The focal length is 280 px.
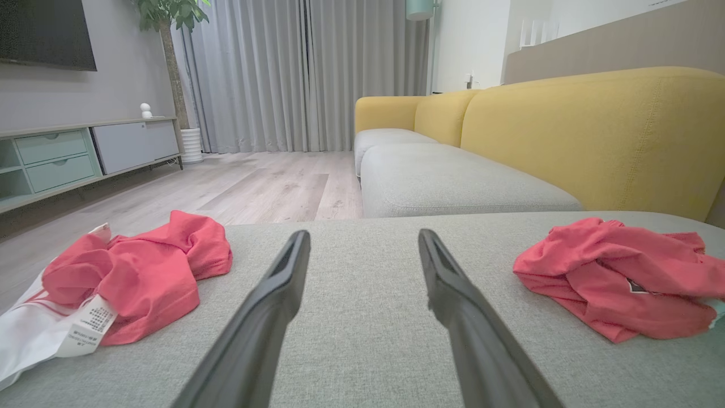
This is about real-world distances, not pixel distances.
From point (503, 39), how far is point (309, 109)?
2420 millimetres

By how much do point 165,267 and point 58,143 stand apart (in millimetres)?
1968

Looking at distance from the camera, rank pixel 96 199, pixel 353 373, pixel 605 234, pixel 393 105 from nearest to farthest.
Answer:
pixel 353 373 → pixel 605 234 → pixel 96 199 → pixel 393 105

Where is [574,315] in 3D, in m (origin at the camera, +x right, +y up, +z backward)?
(0.202, -0.095, -0.259)

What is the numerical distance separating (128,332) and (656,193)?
1.049m

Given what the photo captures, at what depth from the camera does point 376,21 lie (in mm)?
3238

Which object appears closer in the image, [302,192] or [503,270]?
[503,270]

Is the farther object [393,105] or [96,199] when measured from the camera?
[393,105]

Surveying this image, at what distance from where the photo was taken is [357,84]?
3.460 metres

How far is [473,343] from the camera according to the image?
0.069 metres

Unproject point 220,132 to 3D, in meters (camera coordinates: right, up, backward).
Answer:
(-1.843, 1.093, -3.546)

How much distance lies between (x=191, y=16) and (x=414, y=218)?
3222 millimetres

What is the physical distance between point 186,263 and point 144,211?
5.639ft

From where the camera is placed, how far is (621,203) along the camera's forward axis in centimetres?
69.1

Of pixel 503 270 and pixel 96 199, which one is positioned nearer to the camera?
pixel 503 270

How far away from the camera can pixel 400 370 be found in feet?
0.705

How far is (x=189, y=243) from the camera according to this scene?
337mm

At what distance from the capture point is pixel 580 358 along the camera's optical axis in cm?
22.1

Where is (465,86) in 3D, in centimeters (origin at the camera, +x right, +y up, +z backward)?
(86.6, 109.1, -230.4)

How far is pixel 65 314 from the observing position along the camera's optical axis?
0.854 feet

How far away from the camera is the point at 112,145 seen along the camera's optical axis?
1.827 metres

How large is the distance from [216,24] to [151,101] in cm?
126.1

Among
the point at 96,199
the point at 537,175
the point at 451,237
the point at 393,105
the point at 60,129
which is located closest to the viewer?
the point at 451,237
